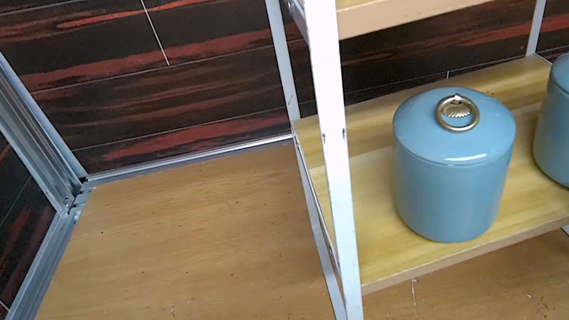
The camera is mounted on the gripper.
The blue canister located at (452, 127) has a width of 6.6cm.
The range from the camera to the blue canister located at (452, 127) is 22.4cm.
